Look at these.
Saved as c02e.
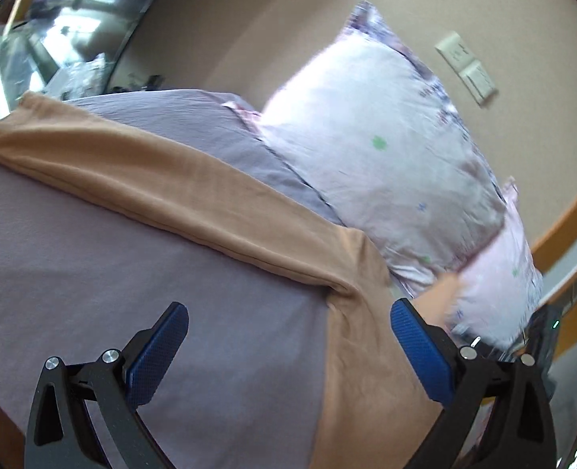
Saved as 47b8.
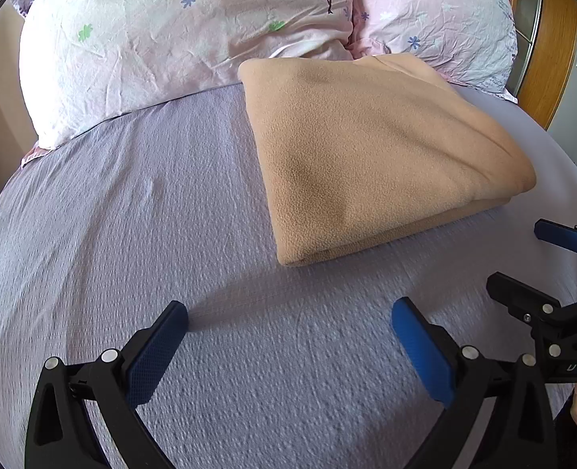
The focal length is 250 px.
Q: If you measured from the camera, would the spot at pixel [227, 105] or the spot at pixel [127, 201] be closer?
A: the spot at pixel [127, 201]
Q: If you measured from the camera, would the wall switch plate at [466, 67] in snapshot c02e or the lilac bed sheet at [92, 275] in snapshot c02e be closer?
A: the lilac bed sheet
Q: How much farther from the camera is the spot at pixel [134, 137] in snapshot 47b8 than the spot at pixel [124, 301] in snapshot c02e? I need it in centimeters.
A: 9.3 cm
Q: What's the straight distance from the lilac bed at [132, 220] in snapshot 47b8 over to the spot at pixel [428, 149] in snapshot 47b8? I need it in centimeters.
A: 19.4 cm
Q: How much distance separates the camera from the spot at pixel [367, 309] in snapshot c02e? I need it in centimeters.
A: 28.1 cm
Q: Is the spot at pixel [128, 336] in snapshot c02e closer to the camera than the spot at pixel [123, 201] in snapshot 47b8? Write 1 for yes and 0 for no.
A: 1
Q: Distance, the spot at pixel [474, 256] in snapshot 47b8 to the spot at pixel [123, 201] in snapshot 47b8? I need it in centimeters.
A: 26.7 cm
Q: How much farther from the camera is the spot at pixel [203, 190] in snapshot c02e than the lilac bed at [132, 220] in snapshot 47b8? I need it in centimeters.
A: 6.7 cm
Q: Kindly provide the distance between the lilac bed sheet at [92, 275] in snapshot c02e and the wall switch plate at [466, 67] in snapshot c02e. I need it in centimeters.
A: 81.4 cm
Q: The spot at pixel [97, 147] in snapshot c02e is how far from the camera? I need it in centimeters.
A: 14.2 cm
